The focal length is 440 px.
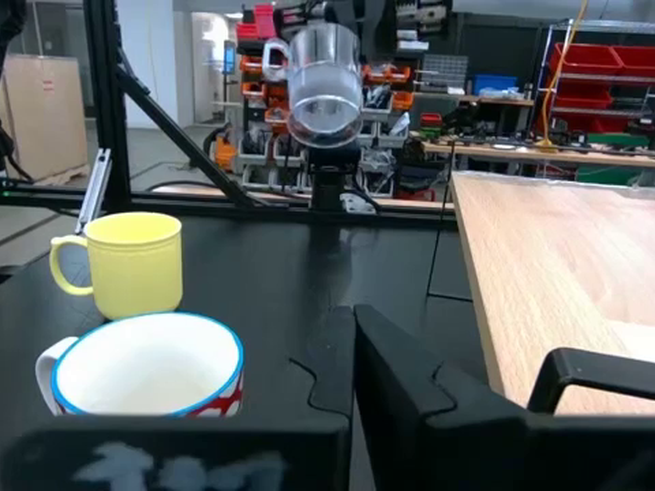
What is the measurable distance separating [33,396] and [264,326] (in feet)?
0.665

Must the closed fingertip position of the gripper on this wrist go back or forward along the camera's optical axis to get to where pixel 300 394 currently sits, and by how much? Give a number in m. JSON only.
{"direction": "back", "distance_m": 0.048}

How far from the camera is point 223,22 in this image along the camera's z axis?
14.715ft

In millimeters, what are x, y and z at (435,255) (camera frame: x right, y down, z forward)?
(158, 15, 651)

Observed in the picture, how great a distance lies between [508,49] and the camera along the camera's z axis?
3.762 meters

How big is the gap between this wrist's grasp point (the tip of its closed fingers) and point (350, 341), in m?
0.028

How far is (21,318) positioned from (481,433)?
1.635 ft

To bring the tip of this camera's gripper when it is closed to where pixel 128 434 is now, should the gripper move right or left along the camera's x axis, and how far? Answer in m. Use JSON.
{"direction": "left", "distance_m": 0.021}

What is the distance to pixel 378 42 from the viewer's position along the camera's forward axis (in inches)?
17.78

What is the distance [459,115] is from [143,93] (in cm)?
268.5

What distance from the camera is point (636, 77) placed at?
3410mm

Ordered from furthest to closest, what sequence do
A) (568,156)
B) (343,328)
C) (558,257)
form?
(568,156) > (558,257) > (343,328)

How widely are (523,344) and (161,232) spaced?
0.361 m

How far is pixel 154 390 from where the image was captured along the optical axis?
22.7 centimetres

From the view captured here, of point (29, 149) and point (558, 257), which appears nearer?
point (558, 257)

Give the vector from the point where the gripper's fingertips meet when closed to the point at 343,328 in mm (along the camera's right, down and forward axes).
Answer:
(-2, -2, -21)

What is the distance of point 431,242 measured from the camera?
0.711 metres

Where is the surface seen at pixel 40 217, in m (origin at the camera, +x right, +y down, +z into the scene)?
(-2.196, -0.213, 3.228)

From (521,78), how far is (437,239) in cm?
376.3

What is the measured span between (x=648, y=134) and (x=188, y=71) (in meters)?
4.168

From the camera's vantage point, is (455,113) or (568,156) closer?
(568,156)

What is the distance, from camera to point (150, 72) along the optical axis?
4.462 m

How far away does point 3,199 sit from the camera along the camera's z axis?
0.764m

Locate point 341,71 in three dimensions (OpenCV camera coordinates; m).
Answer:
(0.012, -0.151, 0.383)

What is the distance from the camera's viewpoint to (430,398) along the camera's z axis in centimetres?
6.2

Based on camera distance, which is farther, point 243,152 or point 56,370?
point 243,152

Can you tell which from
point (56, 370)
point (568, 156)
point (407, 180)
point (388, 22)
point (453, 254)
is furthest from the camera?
point (407, 180)
